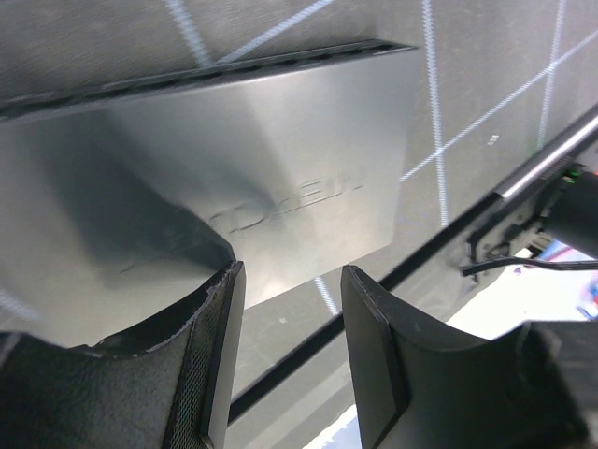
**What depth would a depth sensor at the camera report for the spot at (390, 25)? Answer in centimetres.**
around 16.1 cm

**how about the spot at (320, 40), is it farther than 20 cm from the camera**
no

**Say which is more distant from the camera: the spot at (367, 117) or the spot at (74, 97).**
the spot at (367, 117)

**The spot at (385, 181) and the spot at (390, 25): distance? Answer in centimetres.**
around 6.9 cm

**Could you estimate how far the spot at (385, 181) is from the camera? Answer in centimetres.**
around 17.3 cm

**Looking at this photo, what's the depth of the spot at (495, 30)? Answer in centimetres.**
around 19.7 cm

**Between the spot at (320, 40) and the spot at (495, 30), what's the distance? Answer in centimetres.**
around 11.4 cm

